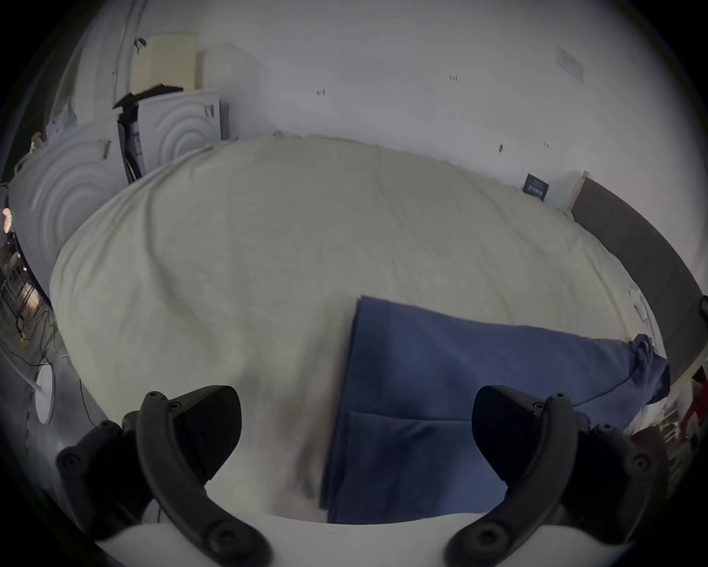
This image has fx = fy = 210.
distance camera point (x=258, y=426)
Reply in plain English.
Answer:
Roughly 10 cm from the viewpoint.
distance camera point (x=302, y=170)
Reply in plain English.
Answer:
Roughly 40 cm from the viewpoint.
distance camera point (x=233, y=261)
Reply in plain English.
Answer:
Roughly 19 cm from the viewpoint.
